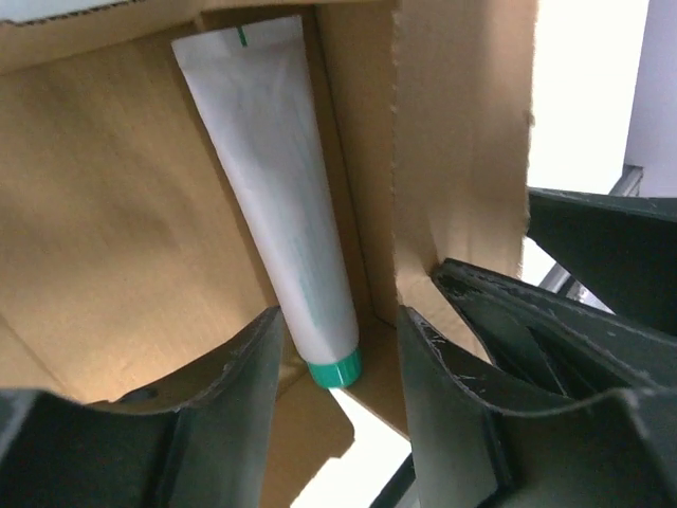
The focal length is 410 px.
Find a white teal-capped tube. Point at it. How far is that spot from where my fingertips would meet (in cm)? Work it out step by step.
Where the fingertips would meet: at (337, 306), depth ≈ 14.9 cm
White teal-capped tube: at (280, 191), depth ≈ 16.2 cm
Forward = object depth - fingertip depth = 16.2 - 14.9 = 1.3 cm
Right of the fingertips ≈ -2.2 cm
Down from the fingertips ≈ -4.4 cm
Total distance = sqrt(forward^2 + right^2 + down^2) = sqrt(1.3^2 + (-2.2)^2 + (-4.4)^2) = 5.1 cm
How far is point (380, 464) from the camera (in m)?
0.325
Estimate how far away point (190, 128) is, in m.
0.145
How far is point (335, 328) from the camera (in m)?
0.196
